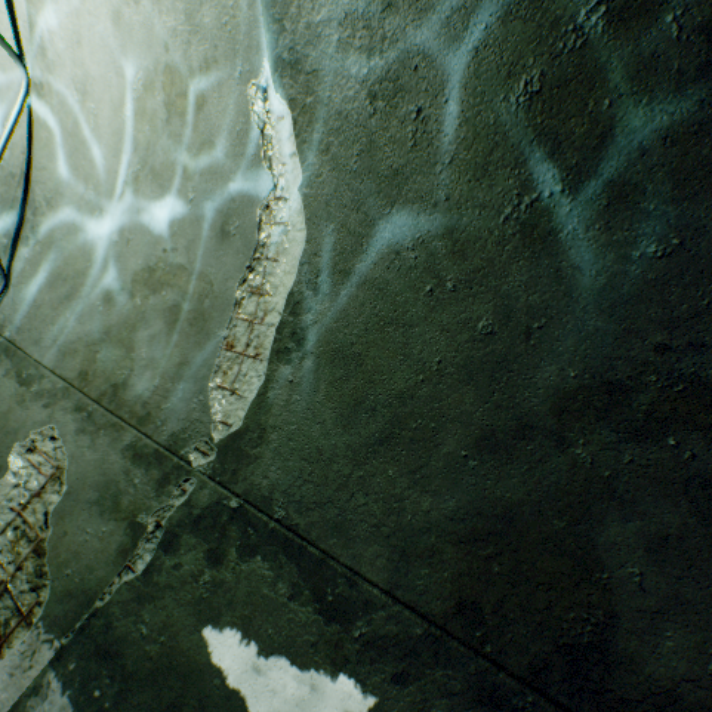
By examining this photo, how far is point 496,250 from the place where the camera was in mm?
1571

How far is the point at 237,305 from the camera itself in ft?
7.93

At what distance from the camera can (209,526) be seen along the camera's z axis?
1993 millimetres

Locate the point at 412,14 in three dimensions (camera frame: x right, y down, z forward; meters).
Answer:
(0.19, -1.09, 1.65)

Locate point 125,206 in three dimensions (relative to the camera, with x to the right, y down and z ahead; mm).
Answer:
(-1407, -894, 3036)

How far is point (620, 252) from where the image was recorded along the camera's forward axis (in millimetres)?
1332

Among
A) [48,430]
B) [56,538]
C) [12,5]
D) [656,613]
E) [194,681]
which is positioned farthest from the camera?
[12,5]

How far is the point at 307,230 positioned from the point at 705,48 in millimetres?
1428

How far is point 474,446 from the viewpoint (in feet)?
5.00

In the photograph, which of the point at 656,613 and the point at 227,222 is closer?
the point at 656,613

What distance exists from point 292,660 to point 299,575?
0.91ft

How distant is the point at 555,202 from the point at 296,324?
1152 millimetres

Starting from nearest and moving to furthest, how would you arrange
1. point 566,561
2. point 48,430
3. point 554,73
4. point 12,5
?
point 566,561 < point 554,73 < point 48,430 < point 12,5

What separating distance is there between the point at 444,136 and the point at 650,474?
48.6 inches

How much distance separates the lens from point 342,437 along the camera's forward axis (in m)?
1.84

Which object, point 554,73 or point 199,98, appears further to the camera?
point 199,98

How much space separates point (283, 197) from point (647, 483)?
1823mm

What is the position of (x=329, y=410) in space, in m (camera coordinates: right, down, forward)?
(-0.11, 0.23, 1.92)

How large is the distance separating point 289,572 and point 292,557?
53mm

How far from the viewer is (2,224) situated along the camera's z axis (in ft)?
11.7

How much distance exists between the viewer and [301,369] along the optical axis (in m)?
2.07

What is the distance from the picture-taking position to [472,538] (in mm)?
1429

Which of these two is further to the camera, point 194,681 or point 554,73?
point 194,681
